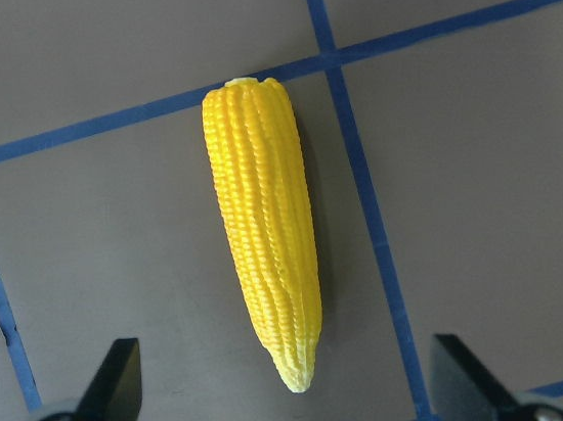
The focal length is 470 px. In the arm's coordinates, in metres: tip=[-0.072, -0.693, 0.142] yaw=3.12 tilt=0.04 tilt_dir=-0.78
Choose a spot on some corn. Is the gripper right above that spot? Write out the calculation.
Corn: at (267, 227)
Going straight down, the gripper lands at: (272, 272)
Gap right in the image ≈ -0.003 m
Gap up in the image ≈ 0.025 m
Image right, in the arm's axes = (cos(yaw), sin(yaw)) = (cos(3.12), sin(3.12)) = (-1.000, 0.022)
Image up, in the arm's axes = (-sin(yaw), cos(yaw)) = (-0.022, -1.000)
Move = gap right × image right + gap up × image up = -0.003 × (-1.000, 0.022) + 0.025 × (-0.022, -1.000) = (0.002, -0.025) m
Goal = tip + move = (-0.072, -0.693) + (0.002, -0.025) = (-0.070, -0.718) m
Length of the move = √(0.002² + (-0.025)²) = 0.025 m
Lined up (within 0.02 m)? 0.025 ≥ 0.02, so no
